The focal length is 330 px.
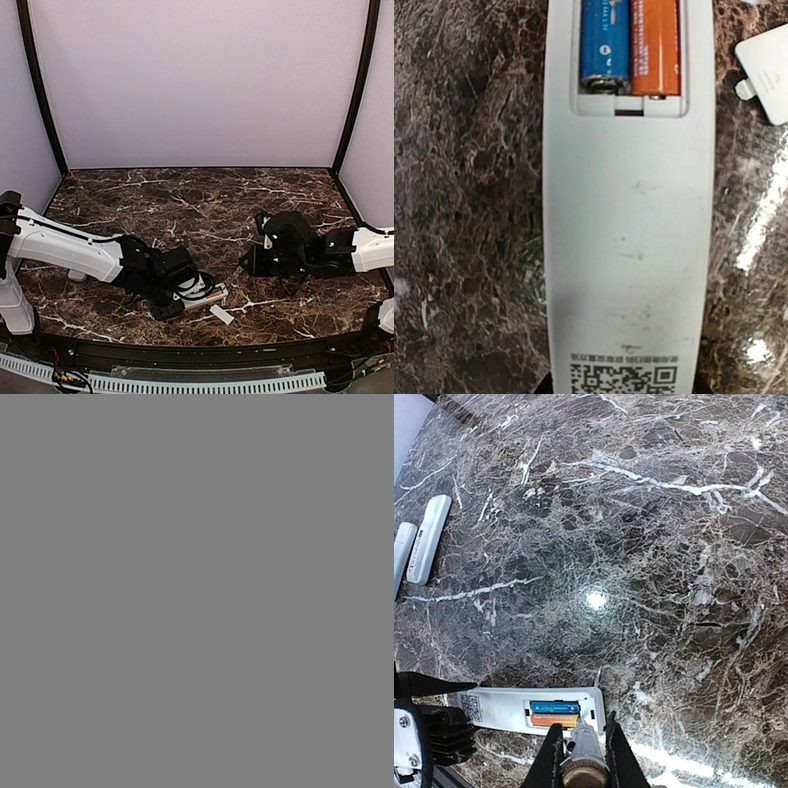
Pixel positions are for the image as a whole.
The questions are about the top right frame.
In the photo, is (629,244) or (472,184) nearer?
(629,244)

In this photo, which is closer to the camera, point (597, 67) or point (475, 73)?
point (597, 67)

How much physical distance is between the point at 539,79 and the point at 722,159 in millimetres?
54

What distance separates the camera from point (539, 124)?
0.296ft

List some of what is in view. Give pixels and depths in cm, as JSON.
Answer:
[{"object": "remote", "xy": [628, 220], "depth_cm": 6.6}]

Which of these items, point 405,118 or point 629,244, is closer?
point 629,244

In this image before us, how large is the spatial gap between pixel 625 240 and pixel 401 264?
8.7 centimetres

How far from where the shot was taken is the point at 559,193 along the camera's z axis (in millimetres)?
67

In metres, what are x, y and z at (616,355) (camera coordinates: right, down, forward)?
(0.005, 0.036, 0.070)

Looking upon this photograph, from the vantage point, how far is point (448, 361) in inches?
4.24

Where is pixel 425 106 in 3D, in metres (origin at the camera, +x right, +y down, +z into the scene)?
(-0.054, -0.029, 0.097)

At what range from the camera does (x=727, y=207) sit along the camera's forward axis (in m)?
0.083

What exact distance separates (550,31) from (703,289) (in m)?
0.064

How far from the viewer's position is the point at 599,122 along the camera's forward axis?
65 millimetres

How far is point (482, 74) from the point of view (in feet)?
0.302

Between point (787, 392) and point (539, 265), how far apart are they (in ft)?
0.303

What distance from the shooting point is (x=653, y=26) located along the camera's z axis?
0.205 feet

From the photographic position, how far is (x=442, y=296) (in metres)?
0.104
